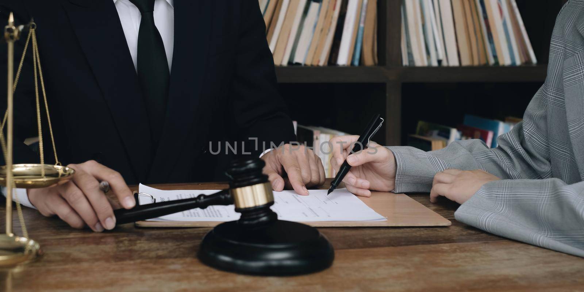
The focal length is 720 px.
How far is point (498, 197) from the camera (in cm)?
75.5
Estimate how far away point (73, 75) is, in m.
1.041
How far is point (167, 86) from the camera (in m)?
1.115
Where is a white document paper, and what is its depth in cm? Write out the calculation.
Location: (282, 207)
Endpoints: (140, 203), (385, 219)
Apparent size = sqrt((385 - 140)^2 + (219 - 203)^2) = 246 px
Physical size ≈ 26.9 cm
Distance from the camera = focal length * physical size / apparent size = 720 * 26.9 / 246 = 78.7 cm
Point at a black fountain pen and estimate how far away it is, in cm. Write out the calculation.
Location: (357, 148)
Endpoints: (327, 194), (380, 115)
Apparent size = sqrt((380 - 327)^2 + (194 - 115)^2) = 95 px
Physical size ≈ 11.9 cm
Distance from the camera = focal length * physical size / apparent size = 720 * 11.9 / 95 = 90.2 cm
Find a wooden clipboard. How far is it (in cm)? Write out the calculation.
Location: (378, 203)
Endpoints: (135, 224), (446, 219)
Apparent size = sqrt((446 - 135)^2 + (224 - 219)^2) = 311 px
Physical size ≈ 33.4 cm
Distance from the camera = focal length * physical size / apparent size = 720 * 33.4 / 311 = 77.3 cm
